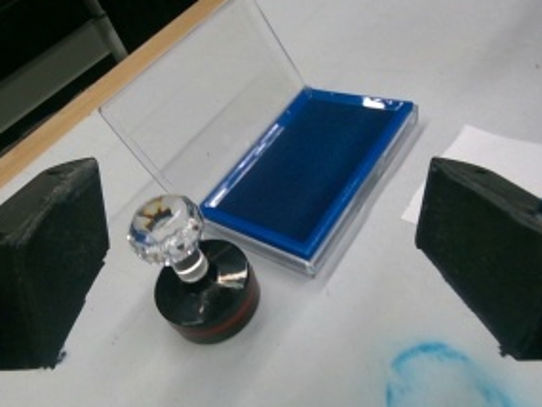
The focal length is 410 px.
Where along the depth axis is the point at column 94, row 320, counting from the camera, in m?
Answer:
0.237 m.
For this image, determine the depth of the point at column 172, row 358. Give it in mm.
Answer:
208 mm.
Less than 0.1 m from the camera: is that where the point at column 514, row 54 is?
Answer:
No.
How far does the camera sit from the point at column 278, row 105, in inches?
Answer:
13.0 in.
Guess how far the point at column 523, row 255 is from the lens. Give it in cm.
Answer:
7.6 cm.
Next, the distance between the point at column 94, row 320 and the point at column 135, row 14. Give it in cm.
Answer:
222.2 cm.
